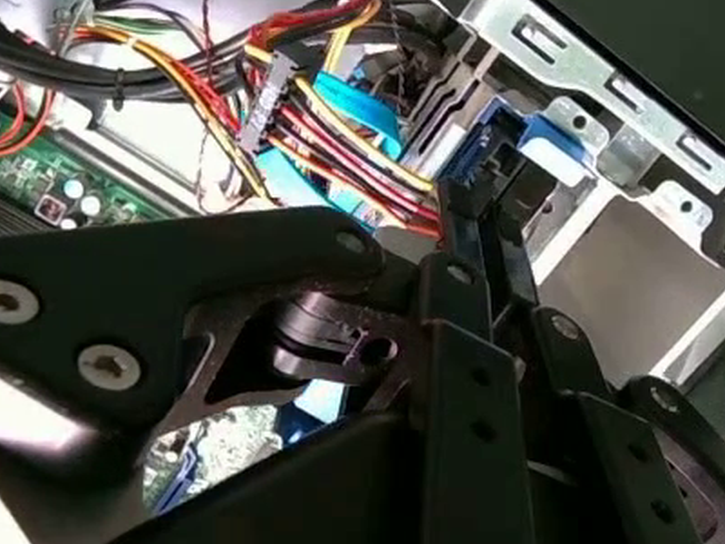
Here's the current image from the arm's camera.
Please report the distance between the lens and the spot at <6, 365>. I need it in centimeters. ~6.7 centimeters
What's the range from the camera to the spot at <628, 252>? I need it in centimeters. ~26.5 centimeters
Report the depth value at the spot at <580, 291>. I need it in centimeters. ~29.3 centimeters
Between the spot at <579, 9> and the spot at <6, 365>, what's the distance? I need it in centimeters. ~12.8 centimeters
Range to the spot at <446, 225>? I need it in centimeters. ~14.2 centimeters
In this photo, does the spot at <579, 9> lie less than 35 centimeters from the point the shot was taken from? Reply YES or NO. YES
